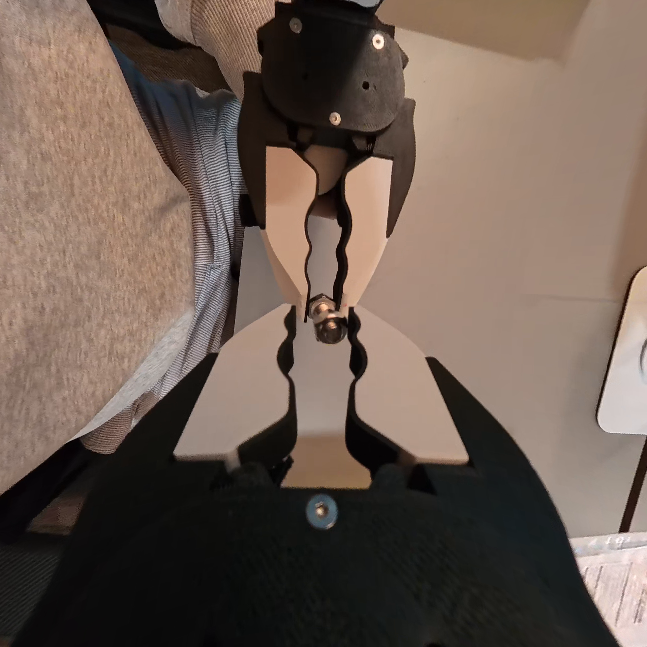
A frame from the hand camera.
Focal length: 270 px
> So how far away from us is the surface at (624, 458) in this picture? (in inches) Round it. Reply in plain English.
It's about 15 inches away.
> From this vantage point, how far off is the surface at (79, 576)? (in inches) Round it. Reply in plain English.
Looks like 2 inches.
> Give the depth of the surface at (638, 526) relative to the camera. (in inches) Round it. Reply in plain English.
Close to 16 inches.
> Distance between the surface at (330, 258) and the surface at (590, 65) please
(in inches) Round it. Reply in plain English.
Just about 14 inches.
> Range to the surface at (330, 258)? (in inches) Round it. Reply in plain English.
That's 11 inches.
> Out of the surface at (215, 580) and the surface at (222, 456), which is closer in? Reply in plain English.
the surface at (215, 580)
